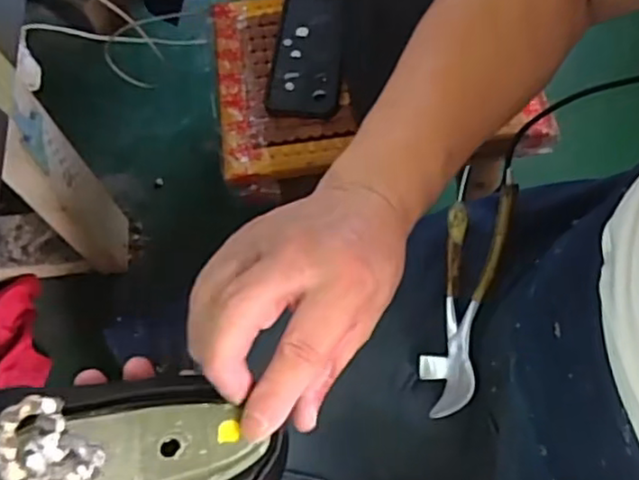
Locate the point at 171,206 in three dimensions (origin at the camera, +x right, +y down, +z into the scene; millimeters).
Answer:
(-280, -64, 1260)

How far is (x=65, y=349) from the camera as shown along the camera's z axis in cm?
111.9

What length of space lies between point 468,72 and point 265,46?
0.448 m

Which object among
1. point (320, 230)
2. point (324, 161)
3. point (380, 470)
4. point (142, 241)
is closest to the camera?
point (320, 230)

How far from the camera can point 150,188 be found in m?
1.255

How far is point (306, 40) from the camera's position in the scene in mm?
753

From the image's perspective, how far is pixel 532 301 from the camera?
18.17 inches

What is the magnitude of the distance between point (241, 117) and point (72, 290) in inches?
22.80

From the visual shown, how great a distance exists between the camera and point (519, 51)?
1.231 feet

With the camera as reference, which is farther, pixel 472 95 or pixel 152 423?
pixel 472 95

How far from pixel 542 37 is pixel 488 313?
20.9cm

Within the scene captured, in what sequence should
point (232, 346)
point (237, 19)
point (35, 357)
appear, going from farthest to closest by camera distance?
point (35, 357), point (237, 19), point (232, 346)

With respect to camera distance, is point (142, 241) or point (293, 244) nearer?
point (293, 244)

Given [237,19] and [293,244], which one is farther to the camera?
[237,19]

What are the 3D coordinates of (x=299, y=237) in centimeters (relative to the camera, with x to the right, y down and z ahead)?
(-0.9, -0.1, 30.8)

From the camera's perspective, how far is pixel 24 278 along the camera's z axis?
1105 millimetres

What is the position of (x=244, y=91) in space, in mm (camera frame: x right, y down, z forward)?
(-84, -166, 743)

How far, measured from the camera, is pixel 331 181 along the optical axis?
1.193 feet

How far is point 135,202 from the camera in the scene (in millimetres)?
1243

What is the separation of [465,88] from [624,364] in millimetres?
170

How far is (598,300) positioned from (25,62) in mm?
722

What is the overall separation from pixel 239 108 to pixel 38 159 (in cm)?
28.0

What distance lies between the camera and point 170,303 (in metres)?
1.214
